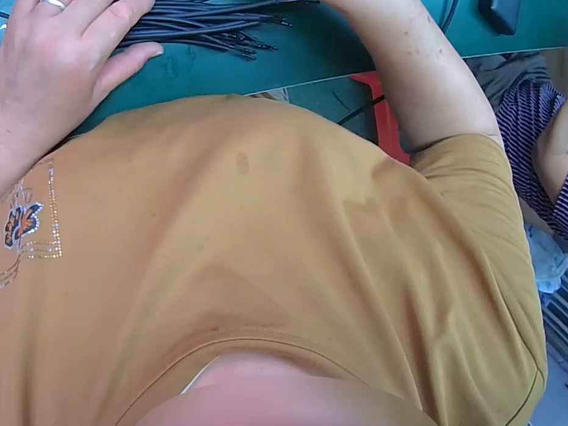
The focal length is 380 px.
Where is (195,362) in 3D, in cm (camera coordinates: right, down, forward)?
(-3.4, 6.4, 14.7)

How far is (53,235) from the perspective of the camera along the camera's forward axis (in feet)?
0.583

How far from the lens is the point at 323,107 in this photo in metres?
1.233

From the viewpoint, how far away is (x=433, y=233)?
21.8 centimetres

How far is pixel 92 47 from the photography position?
19.3cm

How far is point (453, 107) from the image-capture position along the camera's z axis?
29.3 centimetres

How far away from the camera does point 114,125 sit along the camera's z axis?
0.241 m

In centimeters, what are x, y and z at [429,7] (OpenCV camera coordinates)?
(18.1, -21.8, 35.7)

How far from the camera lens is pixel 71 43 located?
186 millimetres

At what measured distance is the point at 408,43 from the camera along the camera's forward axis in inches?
9.81

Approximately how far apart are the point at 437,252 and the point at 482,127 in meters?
0.170

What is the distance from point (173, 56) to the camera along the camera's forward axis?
0.900 feet

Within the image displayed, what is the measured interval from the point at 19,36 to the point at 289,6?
8.91 inches

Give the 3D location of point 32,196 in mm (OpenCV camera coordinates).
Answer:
(-149, -8, 188)

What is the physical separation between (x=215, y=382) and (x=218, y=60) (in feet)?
0.813
